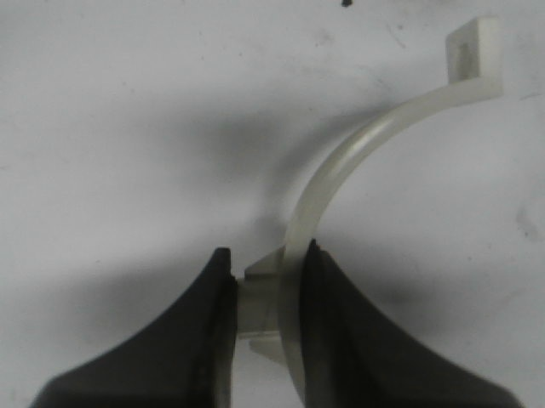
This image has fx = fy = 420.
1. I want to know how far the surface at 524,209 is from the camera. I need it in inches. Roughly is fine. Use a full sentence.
The z-distance from the camera to the surface at 524,209 is 7 inches.
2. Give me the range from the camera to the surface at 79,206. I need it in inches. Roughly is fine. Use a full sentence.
The estimated depth of the surface at 79,206 from the camera is 6 inches.
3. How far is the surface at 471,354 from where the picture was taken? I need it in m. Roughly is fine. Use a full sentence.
Relative to the camera, the surface at 471,354 sits at a depth of 0.17 metres.
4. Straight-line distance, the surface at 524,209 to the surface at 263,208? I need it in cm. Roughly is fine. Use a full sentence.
The distance from the surface at 524,209 to the surface at 263,208 is 11 centimetres.
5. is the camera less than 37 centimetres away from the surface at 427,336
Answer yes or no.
Yes
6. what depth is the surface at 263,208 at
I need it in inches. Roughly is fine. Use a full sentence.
The estimated depth of the surface at 263,208 from the camera is 6 inches.
